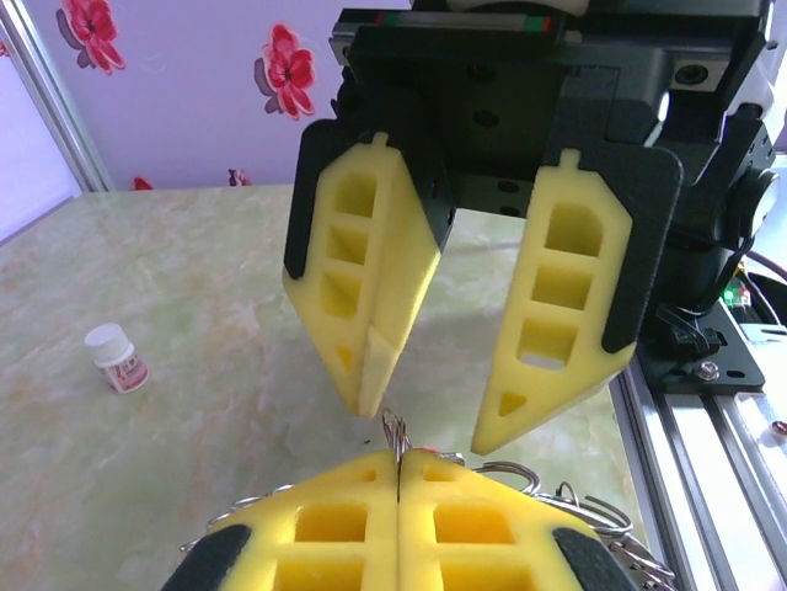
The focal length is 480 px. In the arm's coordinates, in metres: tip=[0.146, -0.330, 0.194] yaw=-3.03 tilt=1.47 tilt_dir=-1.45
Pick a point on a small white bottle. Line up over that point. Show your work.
Small white bottle: pixel (117, 357)
Going straight down, the gripper lands: below the image
Gap right in the image ≈ -0.232 m
Gap up in the image ≈ 0.203 m
Image right, in the arm's axes = (cos(yaw), sin(yaw)) = (cos(-3.03), sin(-3.03)) = (-0.994, -0.111)
Image up, in the arm's axes = (-sin(yaw), cos(yaw)) = (0.111, -0.994)
Move = gap right · image right + gap up · image up = -0.232 · (-0.994, -0.111) + 0.203 · (0.111, -0.994) = (0.253, -0.176) m
Goal = tip + move = (0.146, -0.330) + (0.253, -0.176) = (0.399, -0.506) m
Length of the move = √(0.253² + (-0.176)²) = 0.308 m
Lined up before moving (within 0.02 m)? 0.308 ≥ 0.02, so no
